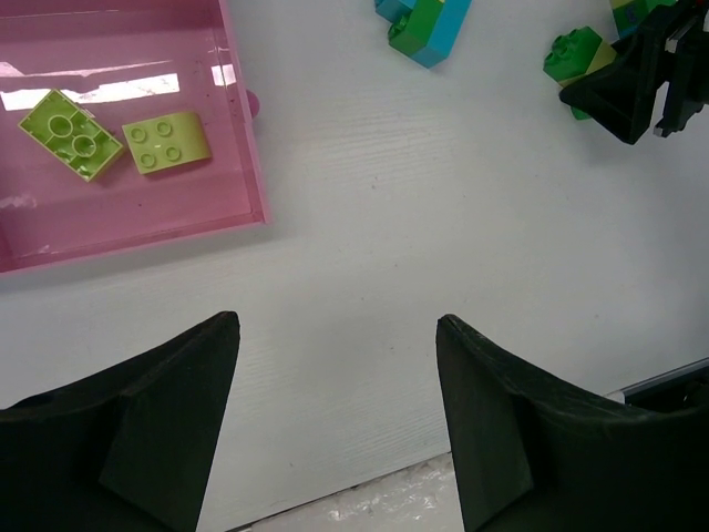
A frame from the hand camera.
Counting only the direction the gripper points, the pink tray located at column 134, row 60 is ahead of the jaw tips by 0.203 m.
Ignoring sideways offset, the dark green lego located at column 410, row 33 is ahead of the fingertips along the approach axis by 0.242 m.
In this image, the dark green lego located at column 410, row 33 sits on the gripper's right.
Relative to the jaws, the side-to-side position of the pink tray located at column 134, row 60 is 0.137 m left.
